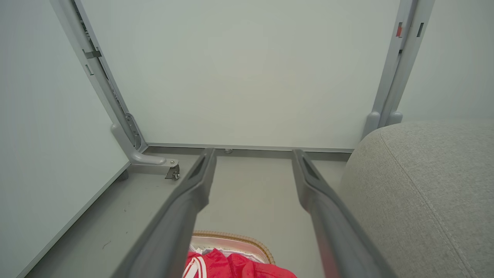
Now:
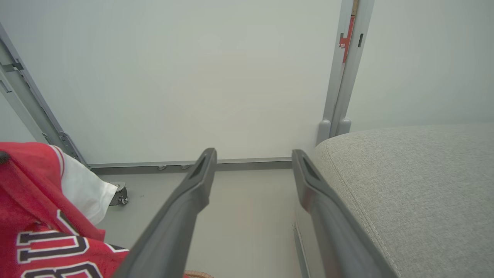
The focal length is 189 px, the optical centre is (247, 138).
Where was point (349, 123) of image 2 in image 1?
[400, 117]
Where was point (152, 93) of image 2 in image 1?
[207, 80]
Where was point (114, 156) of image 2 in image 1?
[168, 137]
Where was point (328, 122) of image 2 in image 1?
[377, 114]
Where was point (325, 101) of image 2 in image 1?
[376, 92]
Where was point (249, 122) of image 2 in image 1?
[294, 111]
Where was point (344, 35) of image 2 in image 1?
[402, 24]
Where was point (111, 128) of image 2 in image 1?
[169, 111]
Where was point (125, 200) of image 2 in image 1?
[178, 176]
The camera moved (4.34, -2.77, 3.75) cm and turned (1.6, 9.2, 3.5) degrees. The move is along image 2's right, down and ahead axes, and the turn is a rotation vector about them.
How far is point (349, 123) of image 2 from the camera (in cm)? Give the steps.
Same point in image 1: (400, 117)
Lens distortion: small
Corrected for the turn = (400, 117) rotated by (-1.6, -9.2, -3.5) degrees = (354, 117)
Shift in y = 117 - 123 = -6 px, too small to triangulate
Depth: about 61.0 cm
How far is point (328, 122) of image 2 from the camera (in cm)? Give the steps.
Same point in image 1: (377, 114)
Lens distortion: small
Corrected for the turn = (377, 114) rotated by (-1.6, -9.2, -3.5) degrees = (335, 115)
Shift in x = 335 - 328 = 7 px, too small to triangulate
Depth: about 60.6 cm
